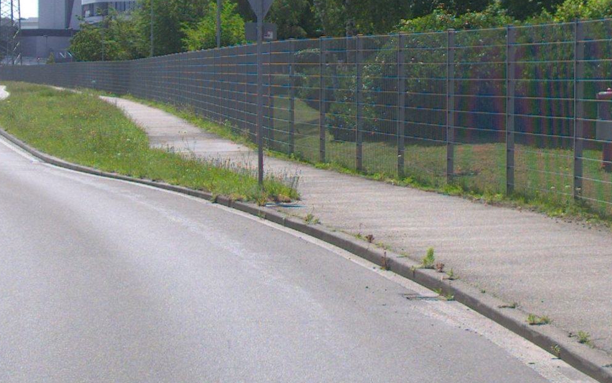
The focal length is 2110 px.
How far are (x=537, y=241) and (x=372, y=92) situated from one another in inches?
504

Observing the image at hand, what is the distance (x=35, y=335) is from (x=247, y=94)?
118 feet

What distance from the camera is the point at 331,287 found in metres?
16.8

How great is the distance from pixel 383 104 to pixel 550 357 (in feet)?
62.8

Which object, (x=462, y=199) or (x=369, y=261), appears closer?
(x=369, y=261)

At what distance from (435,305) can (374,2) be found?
111ft

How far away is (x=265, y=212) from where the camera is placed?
82.6 feet

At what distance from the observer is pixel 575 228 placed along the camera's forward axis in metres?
21.2

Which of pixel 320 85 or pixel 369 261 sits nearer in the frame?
pixel 369 261

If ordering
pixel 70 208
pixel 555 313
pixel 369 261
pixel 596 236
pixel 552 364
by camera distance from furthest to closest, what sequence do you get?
pixel 70 208
pixel 596 236
pixel 369 261
pixel 555 313
pixel 552 364

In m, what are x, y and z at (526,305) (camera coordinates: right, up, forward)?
(1.54, -0.78, 14.79)

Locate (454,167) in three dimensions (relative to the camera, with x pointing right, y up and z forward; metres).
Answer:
(2.28, 0.37, 32.55)

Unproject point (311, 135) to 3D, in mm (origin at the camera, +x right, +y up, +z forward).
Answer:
(97, 970, 36871)

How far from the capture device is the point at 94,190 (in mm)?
29278

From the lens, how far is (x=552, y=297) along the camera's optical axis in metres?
15.1

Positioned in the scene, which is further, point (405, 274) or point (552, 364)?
point (405, 274)

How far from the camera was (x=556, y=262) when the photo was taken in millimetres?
17701

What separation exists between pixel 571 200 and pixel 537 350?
1017cm

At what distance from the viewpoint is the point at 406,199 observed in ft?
85.1

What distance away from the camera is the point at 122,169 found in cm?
3387

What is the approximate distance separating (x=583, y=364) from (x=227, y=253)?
25.7 feet

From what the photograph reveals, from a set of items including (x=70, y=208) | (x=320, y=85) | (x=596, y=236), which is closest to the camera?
(x=596, y=236)

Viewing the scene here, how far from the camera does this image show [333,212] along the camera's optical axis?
24213 millimetres
